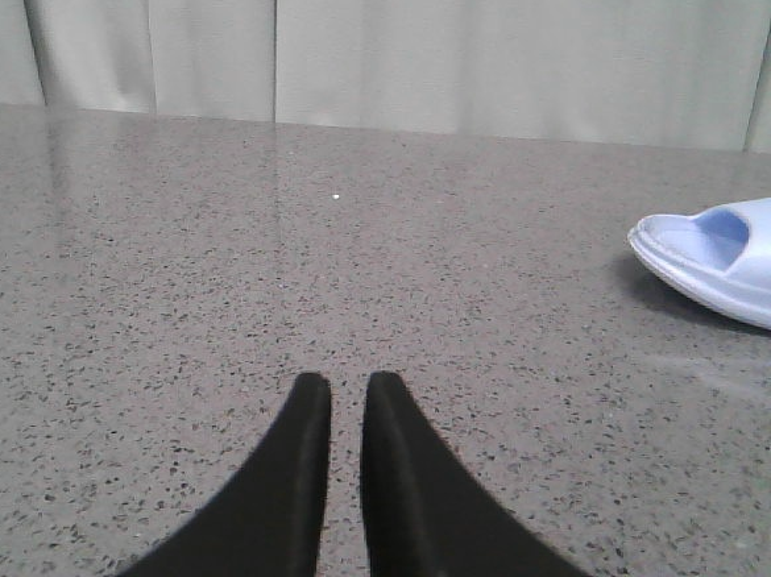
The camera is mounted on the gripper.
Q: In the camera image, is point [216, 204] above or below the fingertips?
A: above
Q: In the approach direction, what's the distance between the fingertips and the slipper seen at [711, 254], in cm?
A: 20.8
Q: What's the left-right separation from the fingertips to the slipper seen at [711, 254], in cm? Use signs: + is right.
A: 18.6
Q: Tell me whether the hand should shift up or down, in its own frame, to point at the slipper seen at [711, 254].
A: down
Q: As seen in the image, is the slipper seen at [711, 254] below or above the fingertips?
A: above
